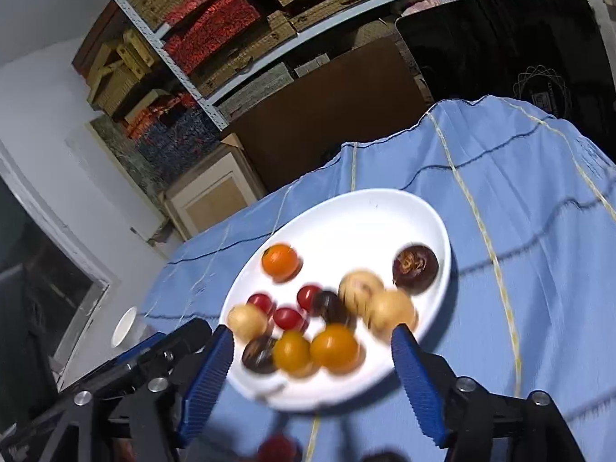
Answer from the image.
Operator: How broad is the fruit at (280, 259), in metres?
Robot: Around 0.045 m.
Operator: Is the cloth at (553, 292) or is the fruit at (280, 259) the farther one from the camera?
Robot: The fruit.
